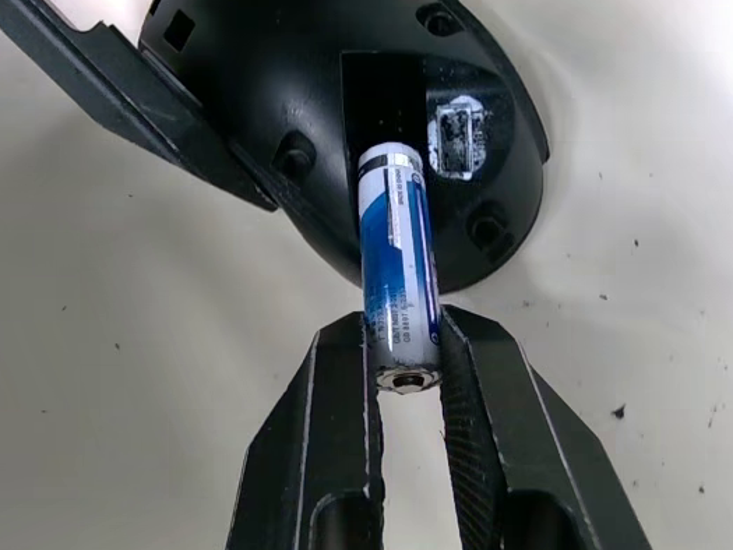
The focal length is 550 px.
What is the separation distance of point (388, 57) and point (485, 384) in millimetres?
76

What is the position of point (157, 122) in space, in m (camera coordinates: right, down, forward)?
(-0.042, -0.031, 0.110)

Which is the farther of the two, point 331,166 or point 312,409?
point 331,166

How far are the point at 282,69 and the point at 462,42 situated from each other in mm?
39

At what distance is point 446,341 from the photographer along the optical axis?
0.092 m

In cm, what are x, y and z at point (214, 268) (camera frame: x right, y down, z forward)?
(-4.1, -0.2, 14.6)

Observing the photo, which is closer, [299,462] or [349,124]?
[299,462]

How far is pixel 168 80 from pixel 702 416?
143 millimetres

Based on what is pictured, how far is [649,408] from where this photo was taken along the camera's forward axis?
13.3 centimetres

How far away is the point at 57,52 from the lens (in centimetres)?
10.4

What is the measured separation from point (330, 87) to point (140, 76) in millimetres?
38

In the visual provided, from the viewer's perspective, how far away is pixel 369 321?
0.096 metres

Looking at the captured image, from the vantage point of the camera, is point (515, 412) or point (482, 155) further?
point (482, 155)

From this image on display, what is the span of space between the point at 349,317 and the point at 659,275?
0.291 feet

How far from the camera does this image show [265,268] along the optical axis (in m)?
0.145

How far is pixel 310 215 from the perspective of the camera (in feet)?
0.398

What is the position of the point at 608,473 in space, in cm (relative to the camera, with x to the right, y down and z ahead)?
(2.8, 2.3, 6.3)

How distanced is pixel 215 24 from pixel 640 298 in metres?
0.122

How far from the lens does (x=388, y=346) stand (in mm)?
91

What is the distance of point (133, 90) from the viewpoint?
0.108m

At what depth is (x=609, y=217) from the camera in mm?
144
